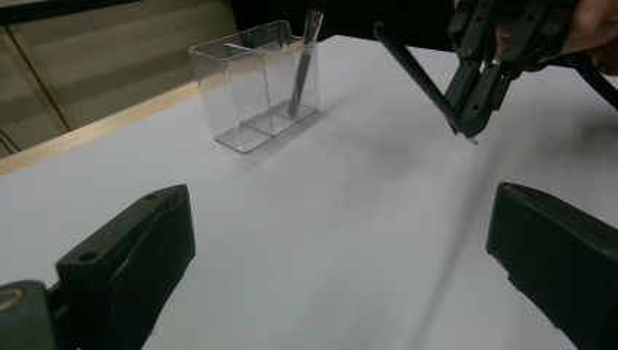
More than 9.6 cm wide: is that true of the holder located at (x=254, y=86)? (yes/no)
Yes.

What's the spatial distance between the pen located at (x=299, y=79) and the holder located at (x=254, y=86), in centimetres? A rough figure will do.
6 cm.

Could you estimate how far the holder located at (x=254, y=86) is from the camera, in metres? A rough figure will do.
0.30 m.

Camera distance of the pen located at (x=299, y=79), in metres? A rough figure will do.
0.35 m.

